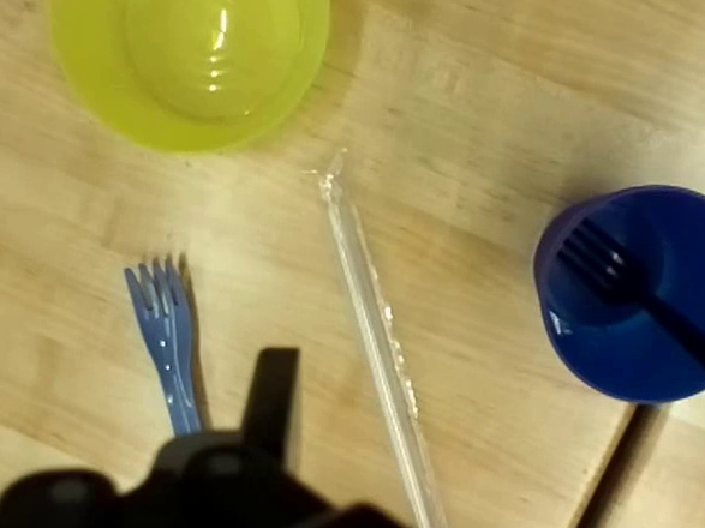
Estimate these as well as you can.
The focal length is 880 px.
(1) Along the viewing direction, how far away is point [326, 190]? No need to be exact.
Solution: 43cm.
(2) Estimate the distance between the camera and point [344, 125]. No need to be exact.
Solution: 42cm.
(3) Check whether the distance from the camera to point [532, 151] exceeds 23cm.
Solution: Yes.
(4) Where along the depth axis is point [430, 144], counting from the camera? No need to be exact.
Solution: 42cm.
(5) Which of point [90, 397] and point [656, 364] is at the front, depth-wise?
Solution: Point [656, 364].
(6) Find the depth of point [450, 455]. No need to be exact.
Solution: 44cm.
(7) what is distance between point [326, 190] and point [656, 364]
No need to be exact.
Solution: 17cm.
